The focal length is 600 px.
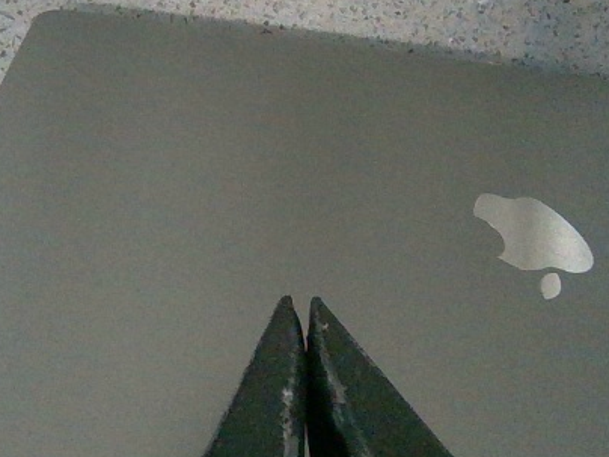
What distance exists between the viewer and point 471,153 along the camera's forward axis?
24.6 centimetres

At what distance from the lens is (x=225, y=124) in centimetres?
22.2

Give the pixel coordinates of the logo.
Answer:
[535, 237]

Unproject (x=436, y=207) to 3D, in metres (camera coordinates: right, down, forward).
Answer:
(0.049, -0.008, 0.235)

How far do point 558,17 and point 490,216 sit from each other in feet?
0.34

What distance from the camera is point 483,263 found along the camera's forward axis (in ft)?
0.75

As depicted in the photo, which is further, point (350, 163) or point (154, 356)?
point (350, 163)

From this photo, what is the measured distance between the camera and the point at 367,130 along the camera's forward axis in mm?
236

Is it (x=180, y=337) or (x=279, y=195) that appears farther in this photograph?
(x=279, y=195)

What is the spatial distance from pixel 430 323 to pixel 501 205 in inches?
2.39

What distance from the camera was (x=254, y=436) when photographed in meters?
0.07

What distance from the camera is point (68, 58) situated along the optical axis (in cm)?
21.0

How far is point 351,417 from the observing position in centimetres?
7.3

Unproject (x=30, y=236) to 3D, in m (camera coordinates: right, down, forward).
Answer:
(-0.094, 0.003, 0.197)

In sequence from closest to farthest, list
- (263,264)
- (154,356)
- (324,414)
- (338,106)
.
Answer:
(324,414) < (154,356) < (263,264) < (338,106)

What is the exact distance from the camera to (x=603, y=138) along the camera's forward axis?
264mm

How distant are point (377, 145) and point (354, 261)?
48 millimetres

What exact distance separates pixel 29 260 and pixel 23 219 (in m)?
0.01
